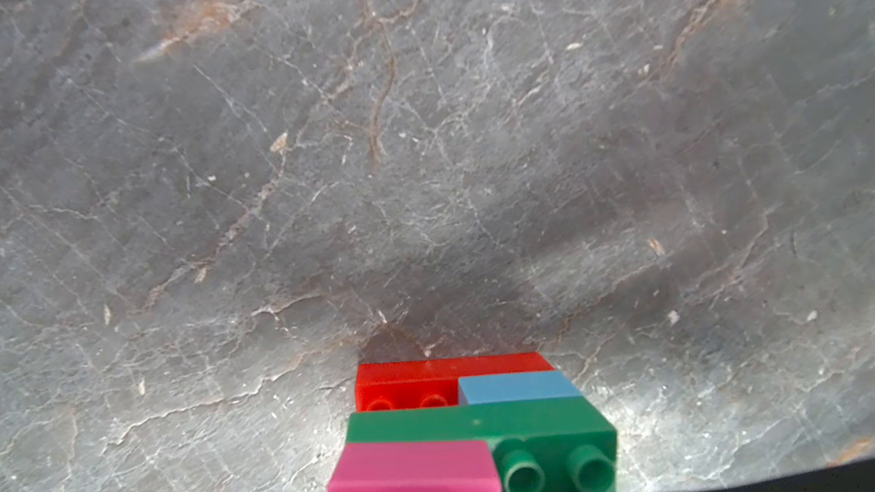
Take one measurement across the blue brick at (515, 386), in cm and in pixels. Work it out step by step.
True size: about 3.2 cm
Edge pixels: (459, 391), (571, 382)
Size in pixels = sqrt((571 - 459)^2 + (391 - 382)^2) = 112 px
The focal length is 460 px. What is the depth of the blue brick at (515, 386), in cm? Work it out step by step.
Distance = focal length * true size / size in pixels = 460 * 3.2 / 112 = 13.1 cm
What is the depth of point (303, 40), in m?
0.139
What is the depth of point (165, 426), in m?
0.157
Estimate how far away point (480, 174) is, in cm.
14.9
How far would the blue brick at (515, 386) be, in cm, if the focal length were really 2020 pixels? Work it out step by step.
Distance = focal length * true size / size in pixels = 2020 * 3.2 / 112 = 57.7 cm
